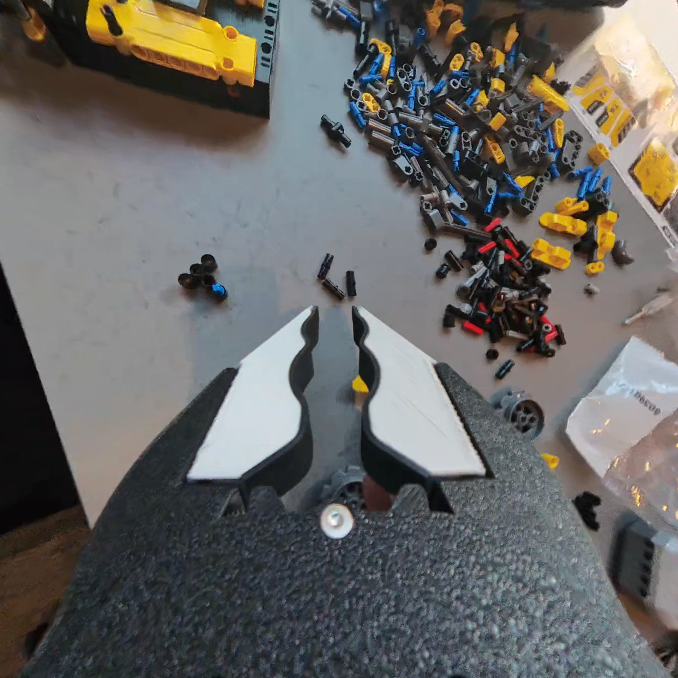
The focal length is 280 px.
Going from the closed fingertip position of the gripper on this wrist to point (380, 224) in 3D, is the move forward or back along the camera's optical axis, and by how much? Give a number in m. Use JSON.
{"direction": "forward", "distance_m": 0.041}

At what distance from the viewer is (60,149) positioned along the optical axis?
0.152 metres

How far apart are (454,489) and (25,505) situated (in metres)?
0.334

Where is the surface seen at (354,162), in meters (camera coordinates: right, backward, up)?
(0.011, -0.191, 0.119)

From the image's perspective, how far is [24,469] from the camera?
218 millimetres

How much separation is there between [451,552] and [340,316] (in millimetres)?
146

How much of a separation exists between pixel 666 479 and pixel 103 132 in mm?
436

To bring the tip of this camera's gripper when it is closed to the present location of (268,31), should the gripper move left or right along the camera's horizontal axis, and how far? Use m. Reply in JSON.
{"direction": "left", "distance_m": 0.039}

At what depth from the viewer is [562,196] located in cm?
23.3

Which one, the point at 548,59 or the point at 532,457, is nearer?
the point at 532,457

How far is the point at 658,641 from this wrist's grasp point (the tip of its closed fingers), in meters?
0.376

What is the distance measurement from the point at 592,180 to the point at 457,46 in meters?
0.152

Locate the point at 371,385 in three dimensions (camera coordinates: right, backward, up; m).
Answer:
(0.012, -0.105, -0.017)

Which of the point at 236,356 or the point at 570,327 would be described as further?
the point at 570,327

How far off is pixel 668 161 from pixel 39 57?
0.478 m

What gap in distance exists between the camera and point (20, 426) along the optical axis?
0.707 ft

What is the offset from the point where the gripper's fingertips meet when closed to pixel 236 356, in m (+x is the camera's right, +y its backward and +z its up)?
(-0.060, -0.015, -0.024)

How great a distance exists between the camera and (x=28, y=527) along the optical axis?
2.194ft

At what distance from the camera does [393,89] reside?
194mm

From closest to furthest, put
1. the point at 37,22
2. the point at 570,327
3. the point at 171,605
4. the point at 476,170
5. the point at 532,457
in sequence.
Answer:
the point at 171,605 → the point at 532,457 → the point at 37,22 → the point at 476,170 → the point at 570,327

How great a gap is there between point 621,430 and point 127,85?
0.392m

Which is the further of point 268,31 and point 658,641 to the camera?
point 658,641

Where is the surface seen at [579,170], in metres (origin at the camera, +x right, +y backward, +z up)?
(0.196, -0.232, 0.137)

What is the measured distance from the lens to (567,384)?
8.80 inches

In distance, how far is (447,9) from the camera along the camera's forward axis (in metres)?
0.206

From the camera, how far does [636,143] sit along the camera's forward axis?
255 millimetres

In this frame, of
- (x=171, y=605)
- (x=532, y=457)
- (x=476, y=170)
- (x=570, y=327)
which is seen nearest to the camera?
(x=171, y=605)
